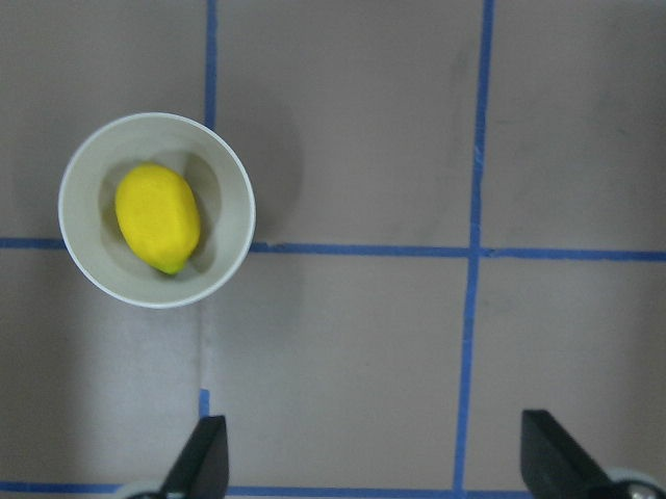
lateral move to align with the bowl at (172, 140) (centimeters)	15.1 to the left
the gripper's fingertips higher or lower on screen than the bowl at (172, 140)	lower
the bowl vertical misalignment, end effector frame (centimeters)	12.4 up
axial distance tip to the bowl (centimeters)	25.7
